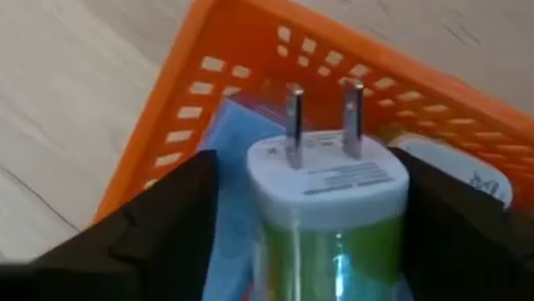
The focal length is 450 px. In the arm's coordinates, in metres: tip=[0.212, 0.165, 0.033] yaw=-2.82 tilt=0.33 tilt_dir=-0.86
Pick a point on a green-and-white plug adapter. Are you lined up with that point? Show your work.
Green-and-white plug adapter: at (326, 214)
Going straight down, the gripper lands at: (305, 169)
Offset right in the picture: about 0.005 m
Offset up in the picture: about -0.001 m
Picture right, in the arm's axes = (cos(yaw), sin(yaw)) = (cos(-2.82), sin(-2.82)) = (-0.949, -0.316)
Picture up, in the arm's axes = (-sin(yaw), cos(yaw)) = (0.316, -0.949)
Move = offset right * picture right + offset up * picture up = 0.005 * (-0.949, -0.316) + (-0.001) * (0.316, -0.949) = (-0.005, -0.001) m
Goal = tip + move = (0.212, 0.165) + (-0.005, -0.001) = (0.207, 0.164) m
Length of the move = sqrt((-0.005)^2 + (-0.001)^2) = 0.005 m
Lined up (within 0.02 m)? 0.005 < 0.02, so yes
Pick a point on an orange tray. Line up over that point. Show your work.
Orange tray: at (235, 54)
Going straight down, the gripper lands at: (305, 169)
Offset right in the picture: about -0.018 m
Offset up in the picture: about 0.028 m
Picture right, in the arm's axes = (cos(yaw), sin(yaw)) = (cos(-2.82), sin(-2.82)) = (-0.949, -0.316)
Picture up, in the arm's axes = (-sin(yaw), cos(yaw)) = (0.316, -0.949)
Move = offset right * picture right + offset up * picture up = -0.018 * (-0.949, -0.316) + 0.028 * (0.316, -0.949) = (0.026, -0.021) m
Goal = tip + move = (0.212, 0.165) + (0.026, -0.021) = (0.238, 0.144) m
Length of the move = sqrt(0.026^2 + (-0.021)^2) = 0.033 m
Already lined up (within 0.02 m)? 0.033 >= 0.02, so no
